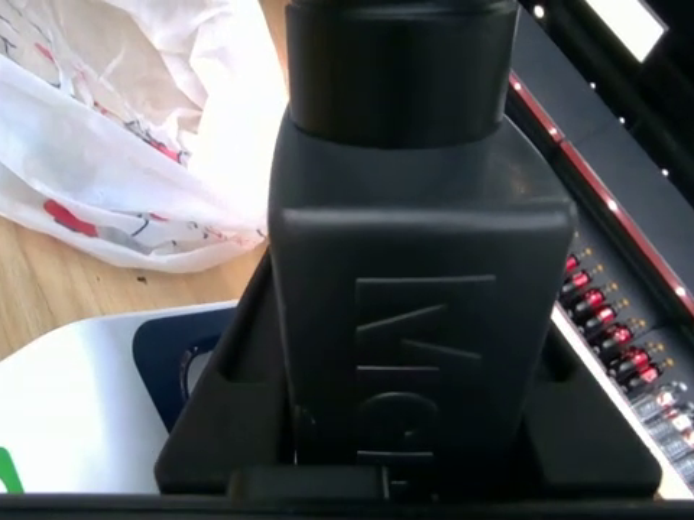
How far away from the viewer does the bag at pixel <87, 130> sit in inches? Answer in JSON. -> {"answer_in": 7.5}
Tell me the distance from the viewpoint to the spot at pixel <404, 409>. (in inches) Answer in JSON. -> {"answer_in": 2.7}
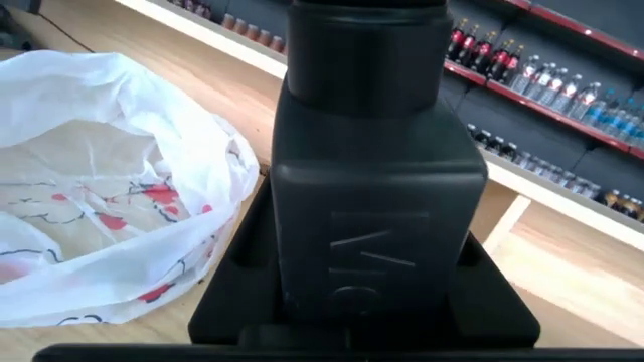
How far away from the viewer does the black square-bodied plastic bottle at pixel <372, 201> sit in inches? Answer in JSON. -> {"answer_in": 2.2}
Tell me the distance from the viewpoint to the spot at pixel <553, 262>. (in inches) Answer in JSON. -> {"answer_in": 20.8}
